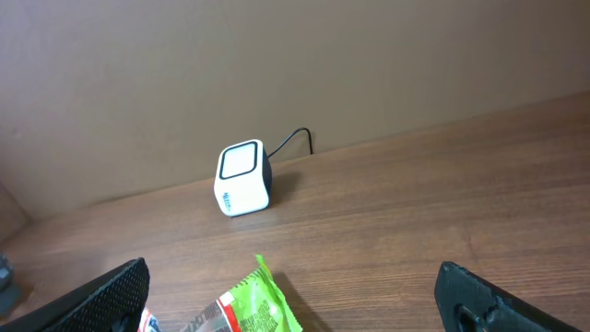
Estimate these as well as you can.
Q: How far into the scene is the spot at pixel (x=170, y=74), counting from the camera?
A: Maybe 0.607m.
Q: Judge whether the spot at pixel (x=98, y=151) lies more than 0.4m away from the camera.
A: yep
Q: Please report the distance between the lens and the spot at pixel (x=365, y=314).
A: That's 0.277m.
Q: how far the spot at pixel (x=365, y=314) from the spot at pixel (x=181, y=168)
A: Best guess: 0.570m.
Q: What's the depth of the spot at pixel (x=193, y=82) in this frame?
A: 0.607m.
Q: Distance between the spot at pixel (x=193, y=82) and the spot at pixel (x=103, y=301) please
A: Somewhere around 0.592m.
